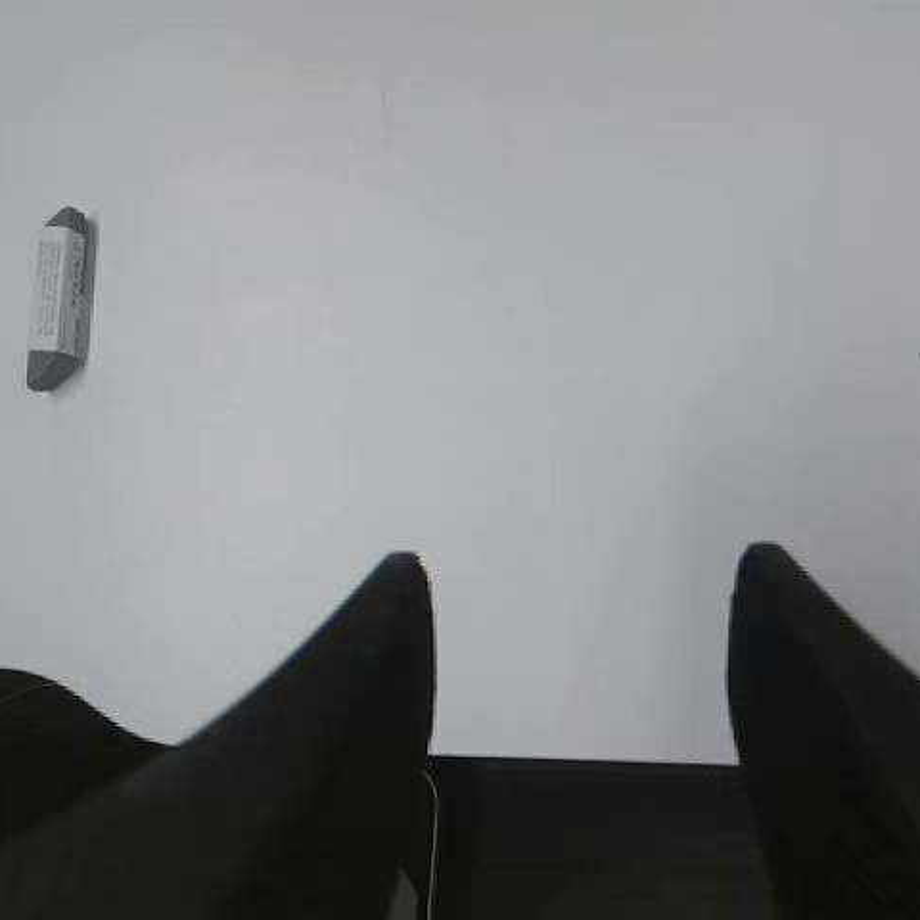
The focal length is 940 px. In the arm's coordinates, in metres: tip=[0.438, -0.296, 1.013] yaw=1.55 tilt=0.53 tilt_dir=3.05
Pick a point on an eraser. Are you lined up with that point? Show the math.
Eraser: pixel (60, 305)
Spot straight below the gripper: (550, 556)
Gap right in the picture ≈ -0.169 m
Gap up in the picture ≈ 0.089 m
Picture right, in the arm's axes = (cos(yaw), sin(yaw)) = (cos(1.55), sin(1.55)) = (0.021, 1.000)
Picture up, in the arm's axes = (-sin(yaw), cos(yaw)) = (-1.000, 0.021)
Move = gap right · picture right + gap up · picture up = -0.169 · (0.021, 1.000) + 0.089 · (-1.000, 0.021) = (-0.093, -0.167) m
Goal = tip + move = (0.438, -0.296) + (-0.093, -0.167) = (0.345, -0.463) m
Distance to move = √((-0.093)² + (-0.167)²) = 0.191 m
Lined up (within 0.02 m)? 0.191 ≥ 0.02, so no
